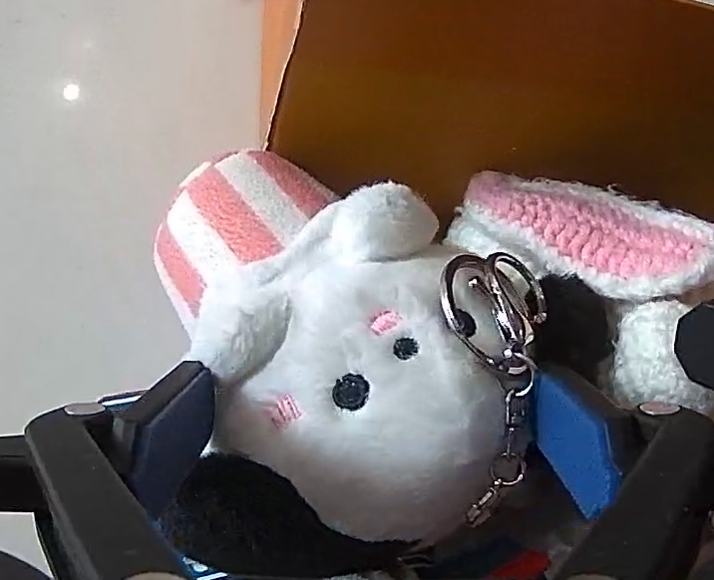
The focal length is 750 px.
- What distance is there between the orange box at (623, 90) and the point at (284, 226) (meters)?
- Approximately 0.100 m.
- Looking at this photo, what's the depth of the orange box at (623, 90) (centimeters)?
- Approximately 19.1 cm.
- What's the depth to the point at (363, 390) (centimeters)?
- Approximately 15.2 cm.
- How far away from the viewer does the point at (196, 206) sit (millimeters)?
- Approximately 194 mm.
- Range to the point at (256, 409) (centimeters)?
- Approximately 15.3 cm.
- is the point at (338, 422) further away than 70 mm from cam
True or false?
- True.
